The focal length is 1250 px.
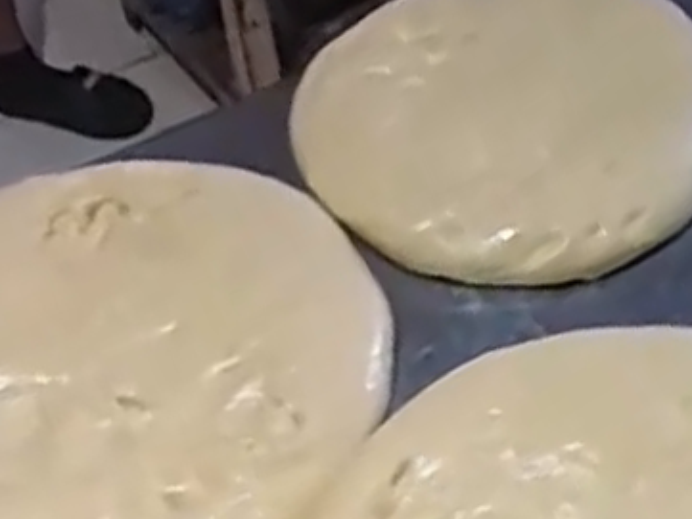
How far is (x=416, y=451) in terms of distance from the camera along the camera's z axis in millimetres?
592

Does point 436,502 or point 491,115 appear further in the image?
point 491,115

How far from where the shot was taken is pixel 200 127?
0.808 m

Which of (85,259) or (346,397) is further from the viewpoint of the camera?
(85,259)

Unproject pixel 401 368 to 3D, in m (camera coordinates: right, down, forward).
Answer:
(0.029, 0.056, 0.642)

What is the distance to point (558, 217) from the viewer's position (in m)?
0.684

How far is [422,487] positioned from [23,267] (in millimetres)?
257

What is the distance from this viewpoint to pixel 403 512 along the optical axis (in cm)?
57.3

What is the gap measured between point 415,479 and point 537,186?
19.7cm

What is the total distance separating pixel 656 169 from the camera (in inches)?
28.20

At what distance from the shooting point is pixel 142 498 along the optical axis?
0.594 metres

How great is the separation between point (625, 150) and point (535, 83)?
2.60 inches

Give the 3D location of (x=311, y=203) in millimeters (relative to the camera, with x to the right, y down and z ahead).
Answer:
(-19, -31, 708)

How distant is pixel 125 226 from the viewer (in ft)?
2.364

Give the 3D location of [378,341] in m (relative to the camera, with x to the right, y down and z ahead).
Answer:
(0.017, 0.043, 0.648)

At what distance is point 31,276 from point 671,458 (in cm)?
35.1

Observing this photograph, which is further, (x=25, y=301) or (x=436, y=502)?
(x=25, y=301)

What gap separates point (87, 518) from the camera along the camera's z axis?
1.941ft

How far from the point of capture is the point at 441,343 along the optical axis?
66.1cm

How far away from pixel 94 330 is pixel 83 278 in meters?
0.041

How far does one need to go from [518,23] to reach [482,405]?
0.903 ft
